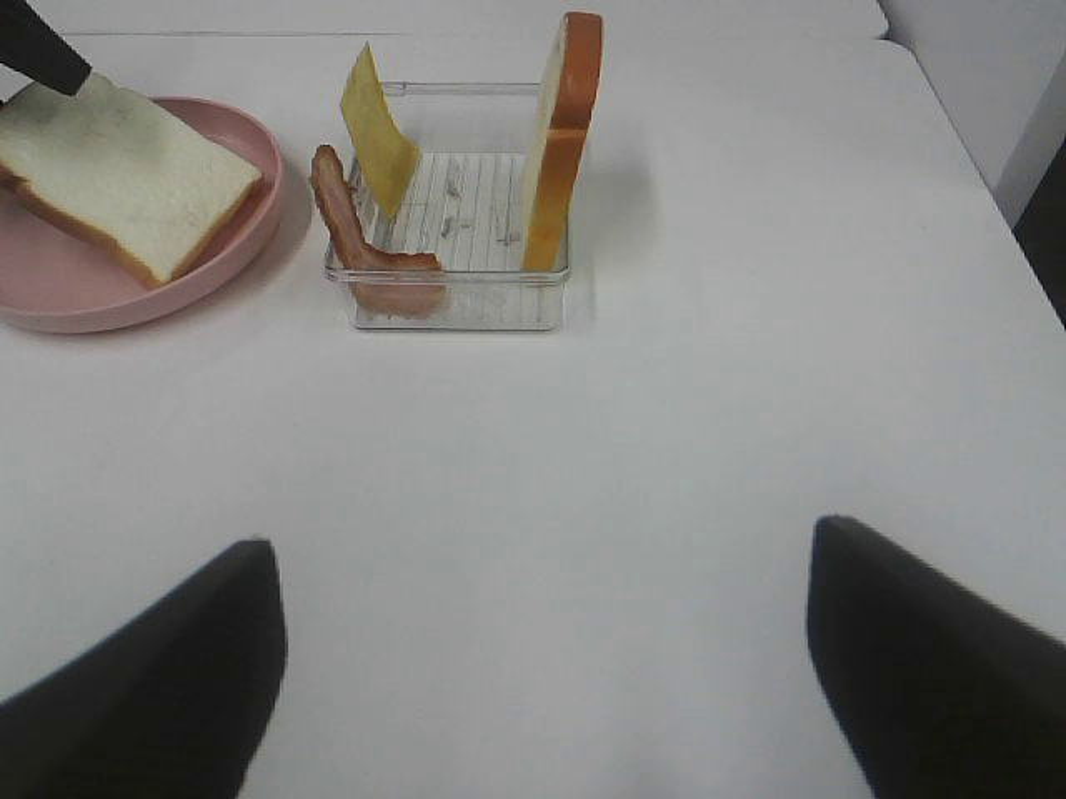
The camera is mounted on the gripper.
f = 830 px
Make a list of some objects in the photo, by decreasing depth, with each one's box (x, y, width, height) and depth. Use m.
- yellow cheese slice: [341, 43, 79, 175]; 0.538 m
- pink plate: [0, 98, 283, 235]; 0.501 m

